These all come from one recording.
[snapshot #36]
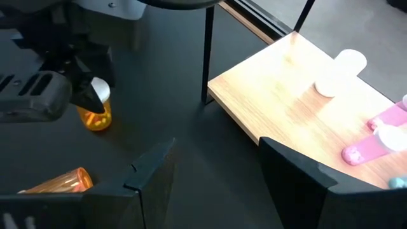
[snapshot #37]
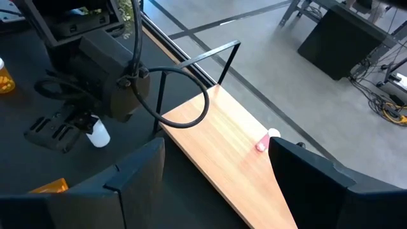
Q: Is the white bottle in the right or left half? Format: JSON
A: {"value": "left"}
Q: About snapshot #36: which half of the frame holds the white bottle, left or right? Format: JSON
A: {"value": "right"}
